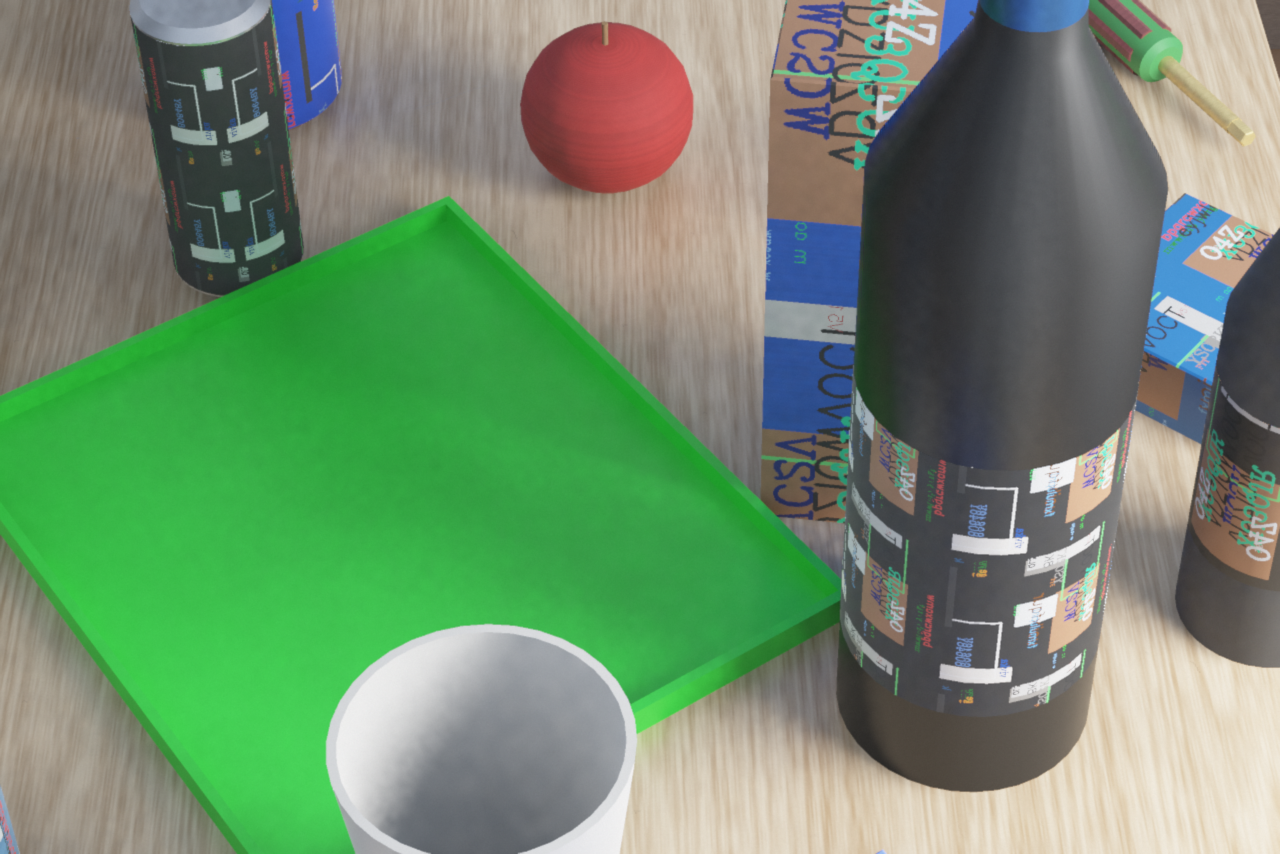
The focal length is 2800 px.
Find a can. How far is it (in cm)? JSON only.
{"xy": [219, 139], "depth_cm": 106.8}
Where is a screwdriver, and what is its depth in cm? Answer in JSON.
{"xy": [1156, 56], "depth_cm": 120.5}
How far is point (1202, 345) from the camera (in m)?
1.05
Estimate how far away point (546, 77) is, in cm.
113.7
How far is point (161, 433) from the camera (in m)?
1.07
